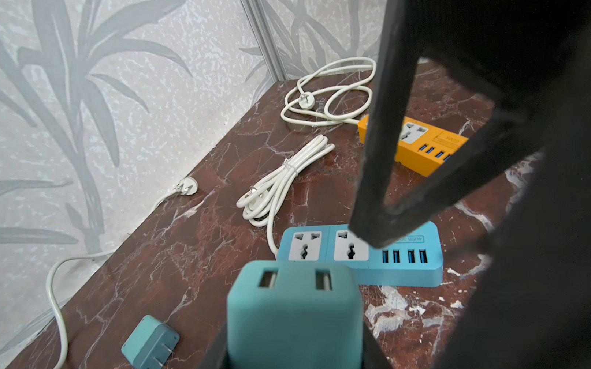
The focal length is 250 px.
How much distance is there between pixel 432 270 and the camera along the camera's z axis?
204mm

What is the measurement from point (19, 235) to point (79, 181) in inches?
4.10

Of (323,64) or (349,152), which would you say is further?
(323,64)

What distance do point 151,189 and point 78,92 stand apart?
0.191 metres

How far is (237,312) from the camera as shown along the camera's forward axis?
6.9 cm

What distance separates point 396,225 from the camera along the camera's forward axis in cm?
8.7

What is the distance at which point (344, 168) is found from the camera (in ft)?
1.222

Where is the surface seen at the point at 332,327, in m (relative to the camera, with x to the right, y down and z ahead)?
(0.010, 0.037, 0.067)

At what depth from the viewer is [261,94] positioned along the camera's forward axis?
0.737 metres

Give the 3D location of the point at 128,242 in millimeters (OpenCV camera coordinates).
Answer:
(-299, 98, 443)

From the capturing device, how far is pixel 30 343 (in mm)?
358

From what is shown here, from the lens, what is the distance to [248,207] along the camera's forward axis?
0.354 m

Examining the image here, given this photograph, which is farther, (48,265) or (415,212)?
(48,265)

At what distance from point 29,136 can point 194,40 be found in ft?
1.133

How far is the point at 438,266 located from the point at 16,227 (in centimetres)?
56.3

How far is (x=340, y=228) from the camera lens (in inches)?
10.40

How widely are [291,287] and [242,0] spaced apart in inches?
29.39

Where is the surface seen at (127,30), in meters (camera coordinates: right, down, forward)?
(-0.304, -0.261, 0.462)

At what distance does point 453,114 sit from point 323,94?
274mm

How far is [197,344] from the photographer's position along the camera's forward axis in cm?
26.5

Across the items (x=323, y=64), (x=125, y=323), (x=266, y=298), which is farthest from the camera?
(x=323, y=64)

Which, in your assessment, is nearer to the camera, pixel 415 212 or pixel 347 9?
pixel 415 212

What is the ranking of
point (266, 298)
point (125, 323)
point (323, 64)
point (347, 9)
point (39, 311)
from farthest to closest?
point (323, 64) → point (347, 9) → point (39, 311) → point (125, 323) → point (266, 298)
